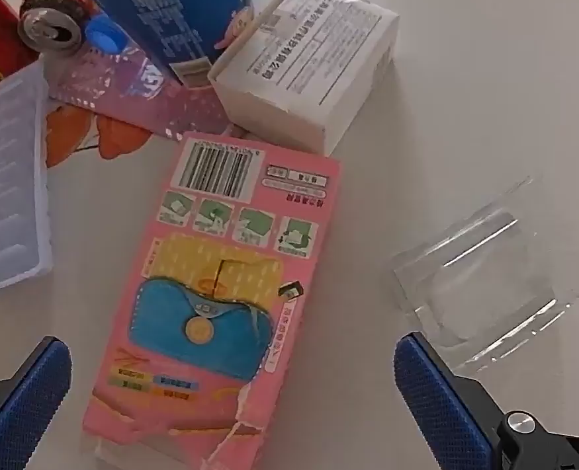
point (x=13, y=76) vs point (x=276, y=212) nearer:
point (x=276, y=212)
point (x=550, y=246) vs point (x=544, y=47) nearer:
point (x=550, y=246)
point (x=215, y=439) vs point (x=223, y=194) nearer:
point (x=215, y=439)
lens-to-point (x=533, y=272) distance:
18.6cm
point (x=550, y=246) to point (x=223, y=194) straight line:
18.0cm
distance between point (x=276, y=212) and point (x=544, y=47):
22.4cm
